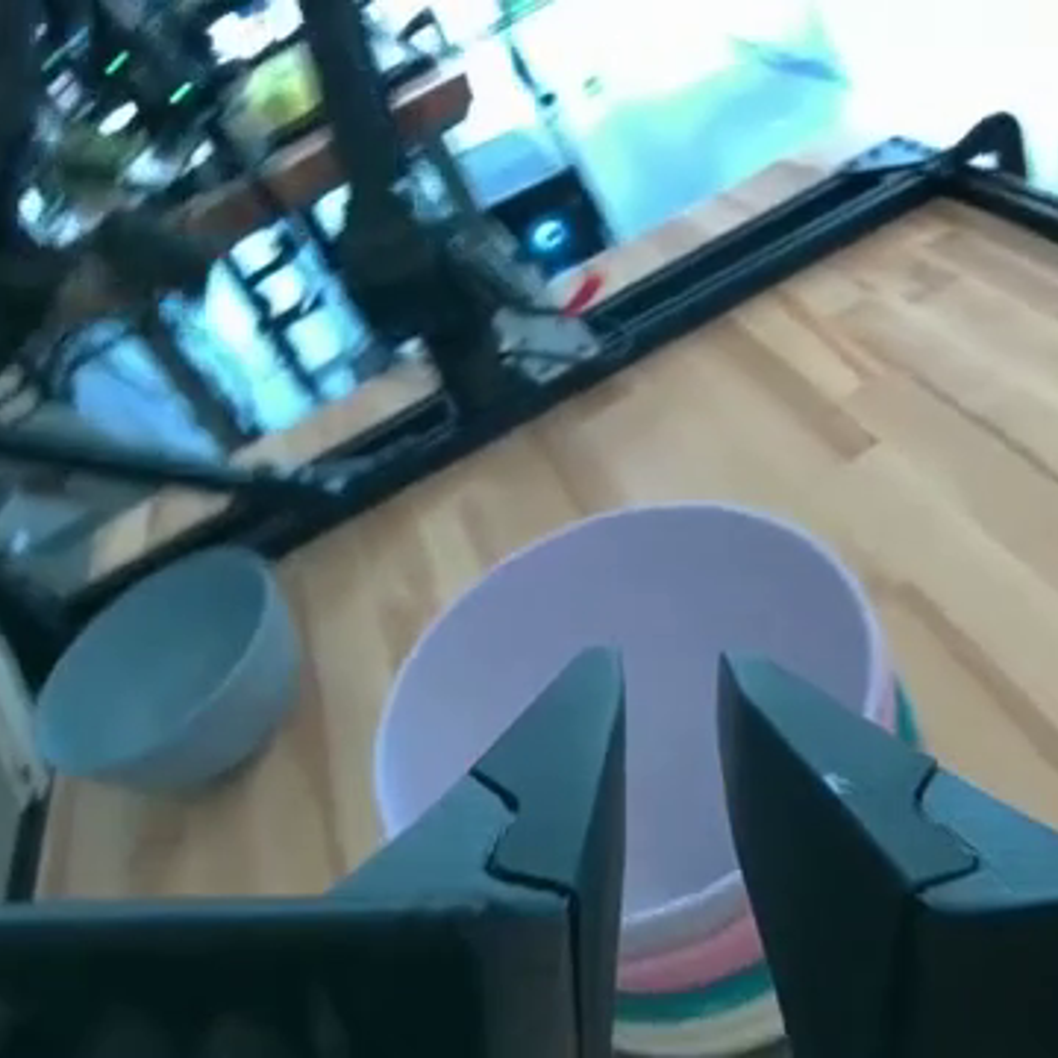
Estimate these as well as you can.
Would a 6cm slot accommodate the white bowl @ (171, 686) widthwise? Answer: No
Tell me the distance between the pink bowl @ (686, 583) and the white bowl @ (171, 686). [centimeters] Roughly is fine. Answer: 40cm
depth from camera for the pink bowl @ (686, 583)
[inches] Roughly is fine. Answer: 12in
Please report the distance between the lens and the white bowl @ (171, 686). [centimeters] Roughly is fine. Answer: 58cm
